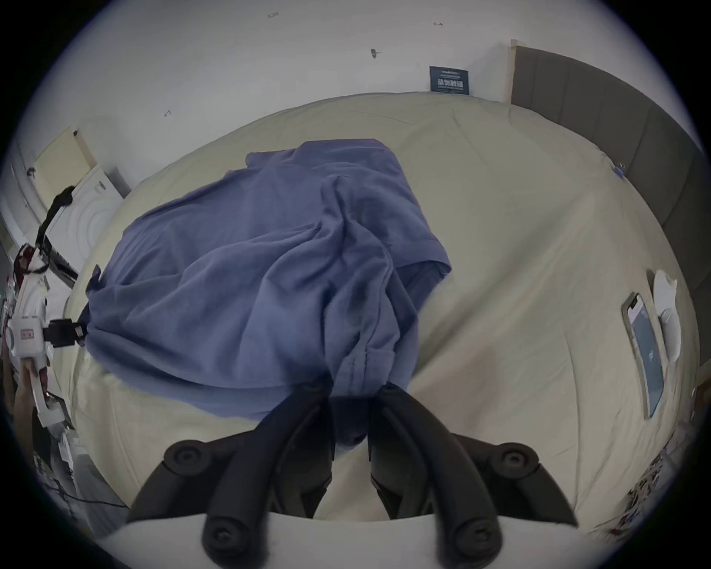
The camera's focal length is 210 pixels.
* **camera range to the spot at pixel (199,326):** 13.3cm
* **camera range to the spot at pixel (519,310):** 11.8cm
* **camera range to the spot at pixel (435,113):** 33.1cm
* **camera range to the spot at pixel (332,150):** 22.2cm
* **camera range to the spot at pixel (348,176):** 18.9cm
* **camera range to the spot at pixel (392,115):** 33.8cm
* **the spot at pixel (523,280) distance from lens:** 12.7cm
